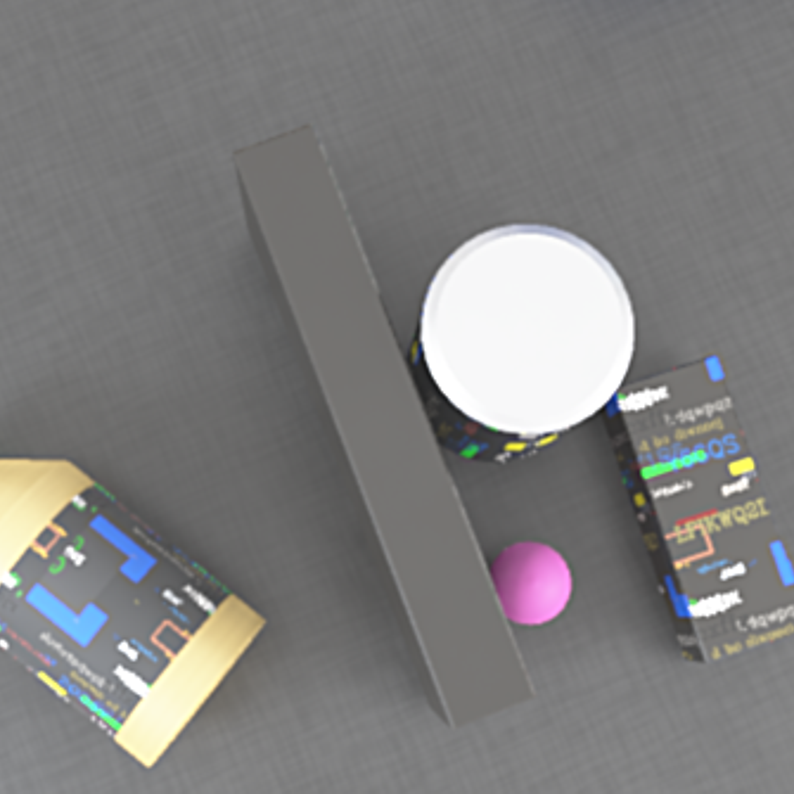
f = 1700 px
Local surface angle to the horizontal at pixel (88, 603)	2 degrees
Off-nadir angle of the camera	7 degrees
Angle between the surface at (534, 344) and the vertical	90 degrees
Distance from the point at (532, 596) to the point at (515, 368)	11.7 centimeters
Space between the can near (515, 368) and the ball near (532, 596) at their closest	3.1 centimeters
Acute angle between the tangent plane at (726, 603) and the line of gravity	90 degrees
